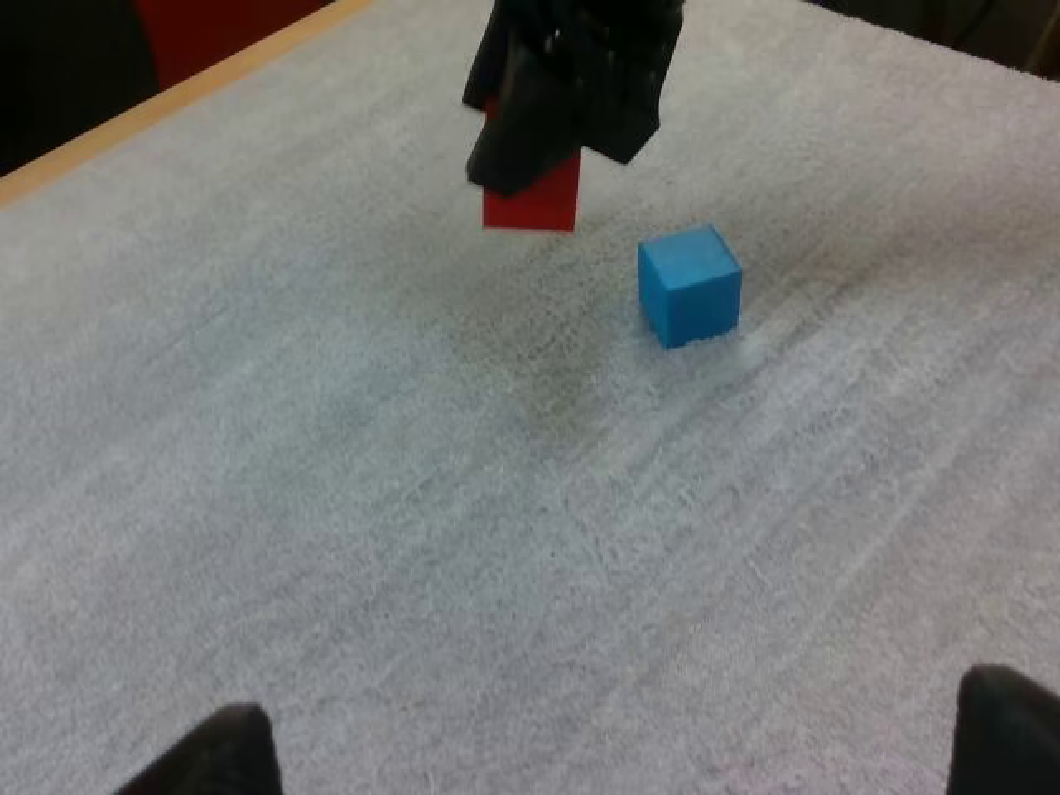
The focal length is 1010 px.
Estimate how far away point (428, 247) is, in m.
0.521
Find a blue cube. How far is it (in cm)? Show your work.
Position in the image: (691, 287)
Opposite edges: (677, 233), (704, 339)
Size in the image = √((704 − 677)² + (339 − 233)²) = 109 px
Actual size ≈ 4.9 cm
Depth = focal length × actual size ÷ size in the image = 1010 × 4.9 ÷ 109 = 45.4 cm
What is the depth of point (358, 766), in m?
0.348
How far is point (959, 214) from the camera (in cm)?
49.5
